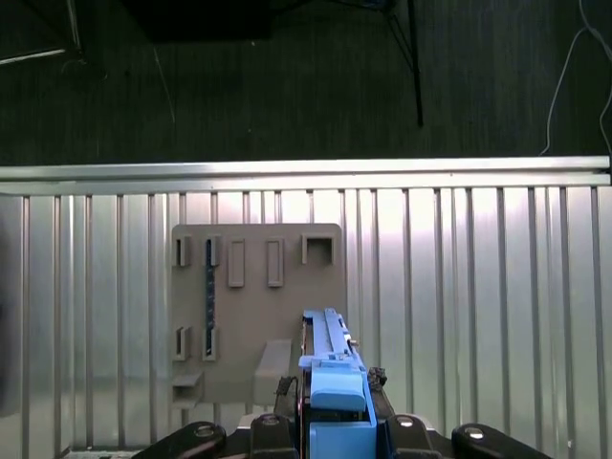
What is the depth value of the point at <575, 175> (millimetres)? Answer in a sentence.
The camera is separated from the point at <575, 175> by 469mm.
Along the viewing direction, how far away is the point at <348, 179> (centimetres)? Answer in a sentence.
In camera coordinates, the point at <348, 179> has a depth of 47.0cm.
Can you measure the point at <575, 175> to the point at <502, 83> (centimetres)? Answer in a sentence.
A string stretched from the point at <575, 175> to the point at <502, 83> would measure 103.0cm.
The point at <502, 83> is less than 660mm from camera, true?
No
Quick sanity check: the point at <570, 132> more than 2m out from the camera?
No
